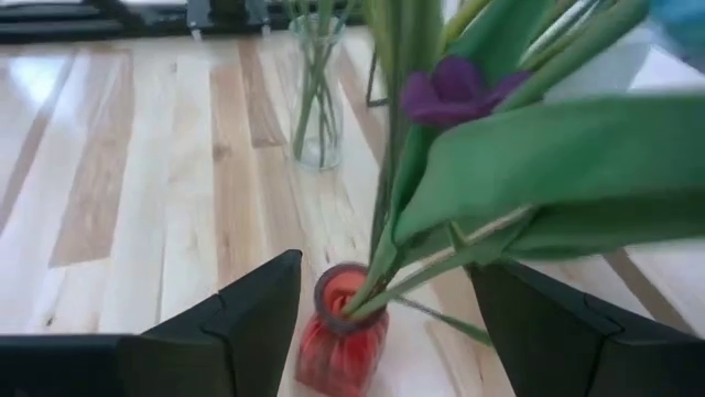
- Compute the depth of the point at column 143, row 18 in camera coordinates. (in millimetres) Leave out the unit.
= 534
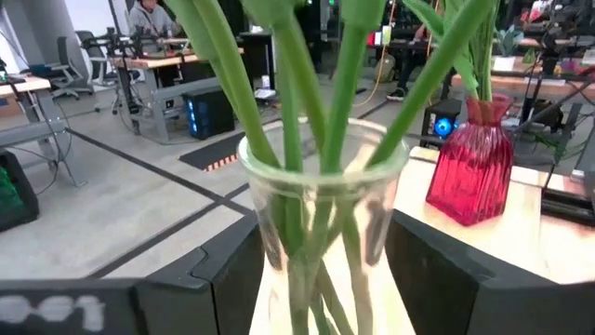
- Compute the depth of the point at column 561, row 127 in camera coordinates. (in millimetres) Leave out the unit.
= 2360
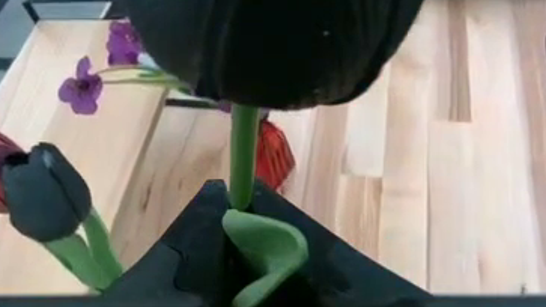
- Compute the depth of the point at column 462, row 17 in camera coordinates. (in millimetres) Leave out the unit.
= 651
